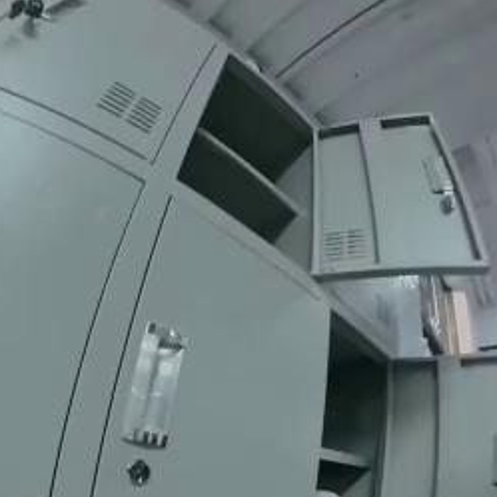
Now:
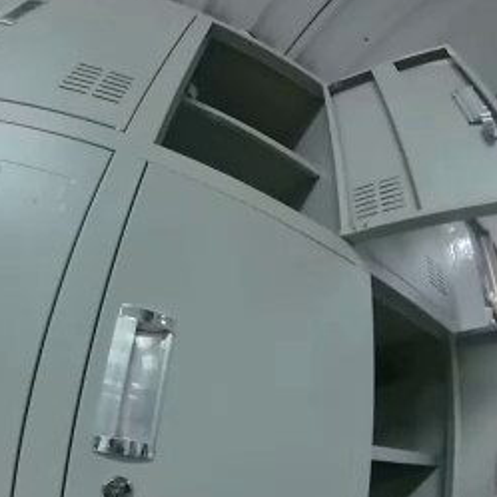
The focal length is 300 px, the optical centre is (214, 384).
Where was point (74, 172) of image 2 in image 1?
[111, 198]
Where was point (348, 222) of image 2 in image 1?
[318, 263]
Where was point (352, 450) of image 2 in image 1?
[304, 450]
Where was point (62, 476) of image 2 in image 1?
[97, 458]
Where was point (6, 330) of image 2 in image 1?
[55, 334]
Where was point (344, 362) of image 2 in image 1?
[304, 379]
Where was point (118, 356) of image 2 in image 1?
[144, 363]
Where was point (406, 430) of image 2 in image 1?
[346, 435]
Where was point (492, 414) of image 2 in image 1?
[418, 428]
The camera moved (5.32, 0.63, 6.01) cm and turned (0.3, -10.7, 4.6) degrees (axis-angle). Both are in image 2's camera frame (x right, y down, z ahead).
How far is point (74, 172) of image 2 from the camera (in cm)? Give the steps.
Match in image 1: (111, 198)
Lens distortion: too large to triangulate
Depth ≈ 20.5 cm
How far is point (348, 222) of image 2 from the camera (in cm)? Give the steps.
Match in image 1: (318, 263)
Lens distortion: too large to triangulate
Depth ≈ 34.0 cm
